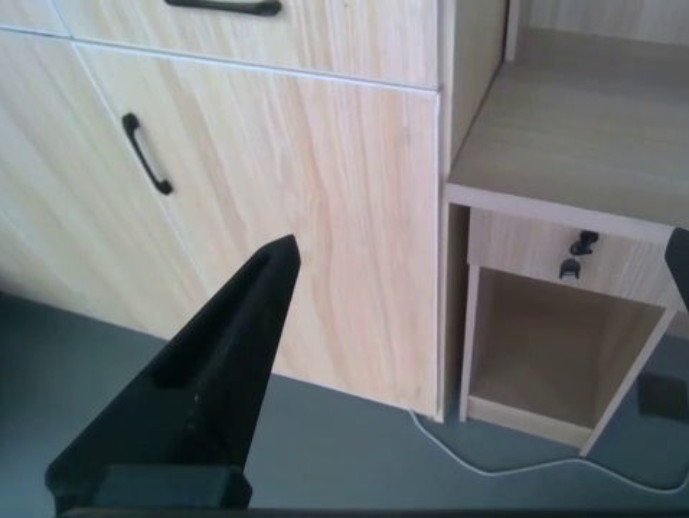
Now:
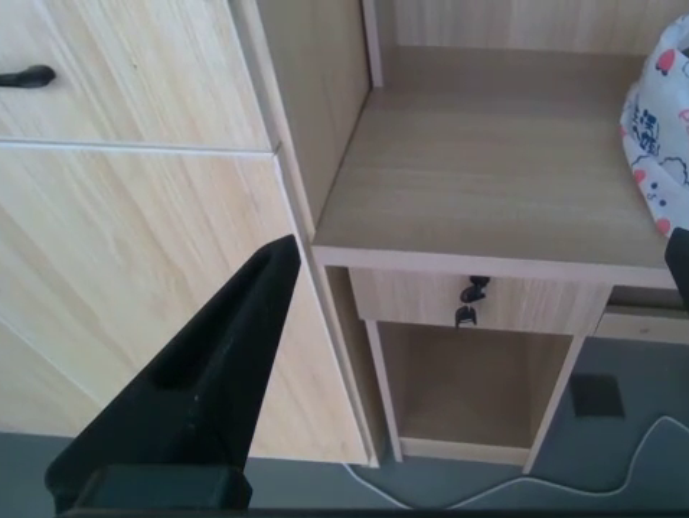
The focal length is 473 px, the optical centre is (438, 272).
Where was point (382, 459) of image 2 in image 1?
[448, 415]
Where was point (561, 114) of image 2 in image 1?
[683, 102]
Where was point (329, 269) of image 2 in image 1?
[452, 207]
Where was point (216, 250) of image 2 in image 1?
[363, 177]
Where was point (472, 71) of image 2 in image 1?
[598, 55]
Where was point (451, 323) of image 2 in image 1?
[553, 277]
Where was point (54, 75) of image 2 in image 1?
[280, 7]
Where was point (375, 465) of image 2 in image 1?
[440, 419]
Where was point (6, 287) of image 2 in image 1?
[183, 191]
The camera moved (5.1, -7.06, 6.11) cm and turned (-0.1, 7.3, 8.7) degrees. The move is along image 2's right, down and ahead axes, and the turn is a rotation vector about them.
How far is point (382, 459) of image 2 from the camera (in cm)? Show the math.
Same point in image 1: (448, 415)
Lens distortion: small
Corrected for the turn = (448, 415) rotated by (0.1, -7.3, -8.7) degrees = (409, 416)
Parallax in y = 416 − 459 = -43 px
Pixels from centre = 416 − 272 = 144 px
Depth = (focal length × move down − pixels from centre × move ahead) ÷ parallax = (473 × (-7.06) − 144 × 6.11) ÷ (-43) = (-3339.38 − 879.84) ÷ (-43) = -4219.22 ÷ (-43) = 98.1 cm
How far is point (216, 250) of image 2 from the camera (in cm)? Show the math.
Same point in image 1: (363, 177)
Lens distortion: small
Corrected for the turn = (363, 177) rotated by (0.1, -7.3, -8.7) degrees = (286, 191)
Parallax in x = 286 − 216 = 70 px
Pixels from centre = 286 − 438 = -152 px
Depth = (focal length × move right − pixels from centre × move ahead) ÷ parallax = (473 × 5.1 − (-152) × 6.11) ÷ 70 = (2412.3 − (-928.72)) ÷ 70 = 3341.02 ÷ 70 = 47.7 cm
